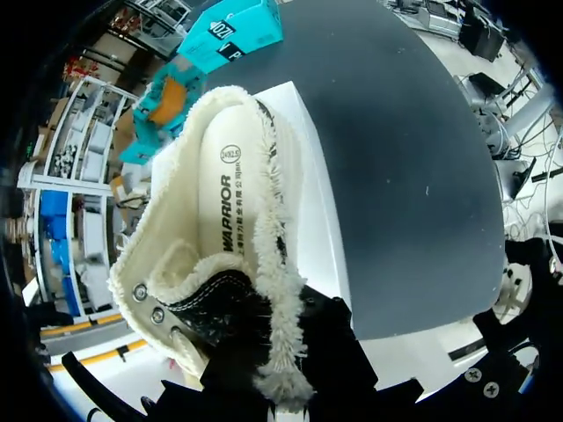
Q: Along the optical axis, what's the offset from the spot at (405, 163) to the spot at (210, 71) (cm)? Reply in plain English.
A: Seen from the camera, the spot at (210, 71) lies further off than the spot at (405, 163) by about 17.5 centimetres.
Q: what is distance of the spot at (313, 194) to the camera
Report lengths in cm. Reply in plain English.
A: The spot at (313, 194) lies at roughly 17.4 centimetres from the camera.
Q: Estimate the camera's range to the spot at (366, 108). Report lengths in cm. Reply in plain English.
A: The distance between the camera and the spot at (366, 108) comes out to 28.8 centimetres.
Q: Who is nearer to the camera, the spot at (152, 106) or the spot at (323, 272)? Reply in plain English.
A: In the comparison between the spot at (152, 106) and the spot at (323, 272), the closer to the camera is the spot at (323, 272).
Q: Guess how far the spot at (314, 75) is from the lens. Report lengths in cm. Reply in plain English.
A: The camera sees the spot at (314, 75) at a depth of 32.4 centimetres.
